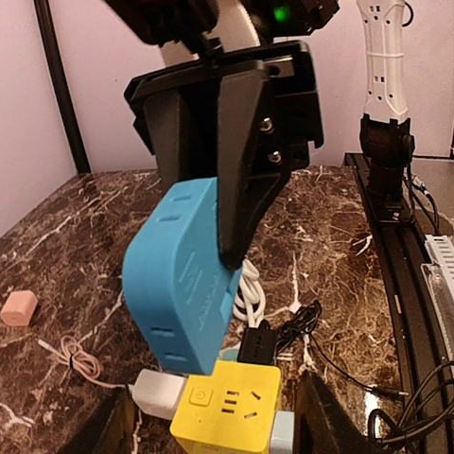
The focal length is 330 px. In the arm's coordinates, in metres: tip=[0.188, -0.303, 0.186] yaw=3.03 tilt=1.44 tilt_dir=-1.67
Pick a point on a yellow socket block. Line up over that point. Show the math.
Yellow socket block: pixel (227, 410)
Going straight down, the gripper lands: below the picture
Error right in the picture ~ 0.006 m
Error up in the picture ~ 0.040 m
Picture right, in the arm's axes = (cos(yaw), sin(yaw)) = (cos(3.03), sin(3.03)) = (-0.994, 0.111)
Picture up, in the arm's axes = (-sin(yaw), cos(yaw)) = (-0.111, -0.994)
Move = error right * picture right + error up * picture up = 0.006 * (-0.994, 0.111) + 0.040 * (-0.111, -0.994) = (-0.010, -0.039) m
Goal = tip + move = (0.188, -0.303) + (-0.010, -0.039) = (0.178, -0.342) m
Length of the move = sqrt((-0.010)**2 + (-0.039)**2) = 0.040 m
Lined up before moving (within 0.02 m)? 0.040 >= 0.02, so no
